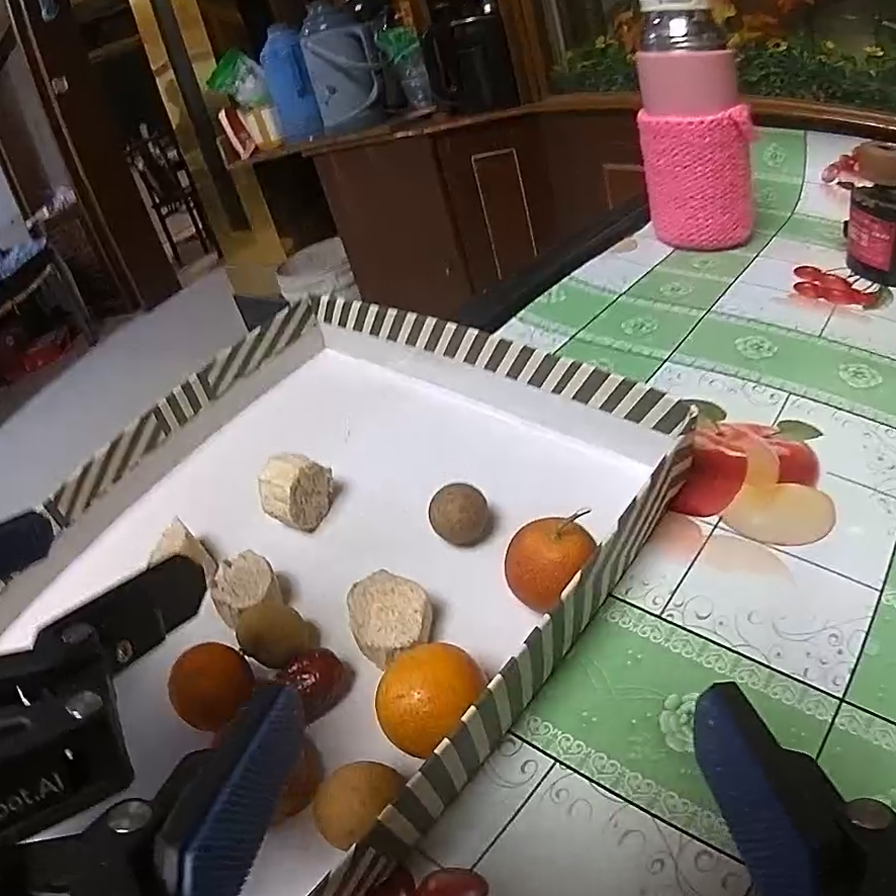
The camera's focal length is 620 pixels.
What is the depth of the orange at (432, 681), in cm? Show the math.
True size ≈ 3.2 cm
Endpoints: (389, 738), (458, 648)
Size in pixels = sqrt((458 - 389)^2 + (738 - 648)^2) = 113 px
Depth = focal length * true size / size in pixels = 620 * 3.2 / 113 = 17.6 cm
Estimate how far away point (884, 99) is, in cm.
78.0
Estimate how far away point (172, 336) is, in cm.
262.8
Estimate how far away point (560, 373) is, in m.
0.25
